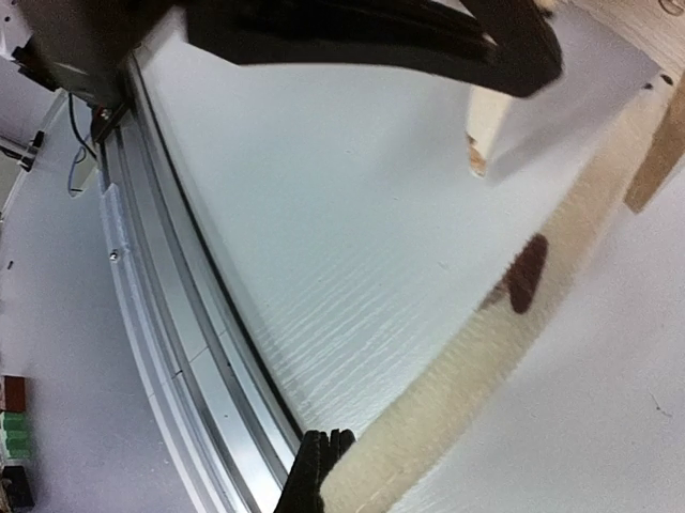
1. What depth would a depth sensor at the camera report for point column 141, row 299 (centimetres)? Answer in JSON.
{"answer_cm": 24.4}
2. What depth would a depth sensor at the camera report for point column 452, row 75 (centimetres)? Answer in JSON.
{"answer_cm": 7.6}
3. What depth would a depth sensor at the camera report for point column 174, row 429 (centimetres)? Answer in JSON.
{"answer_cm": 20.1}
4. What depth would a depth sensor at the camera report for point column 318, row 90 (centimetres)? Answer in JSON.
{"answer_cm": 23.3}
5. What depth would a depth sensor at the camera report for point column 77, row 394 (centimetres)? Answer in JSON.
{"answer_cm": 26.2}
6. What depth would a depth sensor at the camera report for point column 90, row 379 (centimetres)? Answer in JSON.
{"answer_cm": 25.6}
